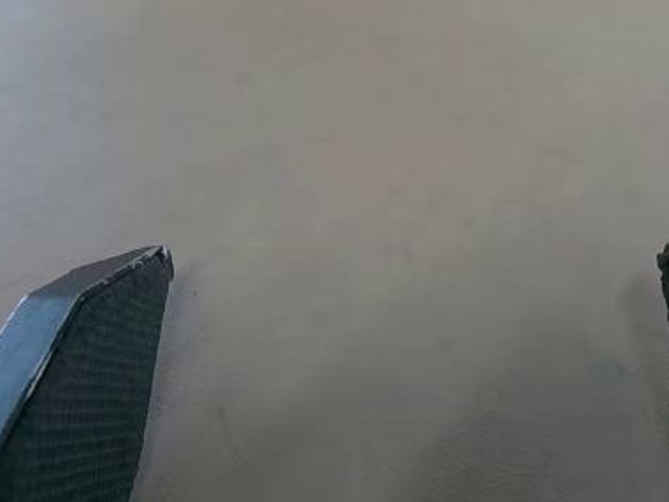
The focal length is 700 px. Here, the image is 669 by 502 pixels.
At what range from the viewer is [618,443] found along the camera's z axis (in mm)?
95

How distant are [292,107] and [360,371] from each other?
6.5cm

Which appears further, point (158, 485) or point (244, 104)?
point (244, 104)

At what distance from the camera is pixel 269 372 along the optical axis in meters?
0.102

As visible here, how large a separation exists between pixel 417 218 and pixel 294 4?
79mm

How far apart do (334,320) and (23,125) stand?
81 millimetres

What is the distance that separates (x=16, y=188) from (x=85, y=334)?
2.56 inches

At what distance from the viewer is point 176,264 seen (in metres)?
0.116

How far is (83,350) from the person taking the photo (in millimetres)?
75

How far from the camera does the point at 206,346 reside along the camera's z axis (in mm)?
106

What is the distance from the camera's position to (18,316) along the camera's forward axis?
7.4 cm

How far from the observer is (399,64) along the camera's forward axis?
0.154 metres

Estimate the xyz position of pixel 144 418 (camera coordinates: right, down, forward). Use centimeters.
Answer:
(-2.6, 2.3, 9.7)

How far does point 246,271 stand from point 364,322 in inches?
0.86

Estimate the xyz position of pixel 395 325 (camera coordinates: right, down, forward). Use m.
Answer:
(0.009, 0.011, 0.107)

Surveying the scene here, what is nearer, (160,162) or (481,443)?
(481,443)

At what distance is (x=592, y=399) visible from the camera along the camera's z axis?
0.099 meters

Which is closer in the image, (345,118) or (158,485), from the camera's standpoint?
(158,485)

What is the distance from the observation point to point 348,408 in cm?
9.8

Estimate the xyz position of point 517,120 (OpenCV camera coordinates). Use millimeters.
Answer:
(38, -27, 141)

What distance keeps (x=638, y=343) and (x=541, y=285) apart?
1.7 centimetres
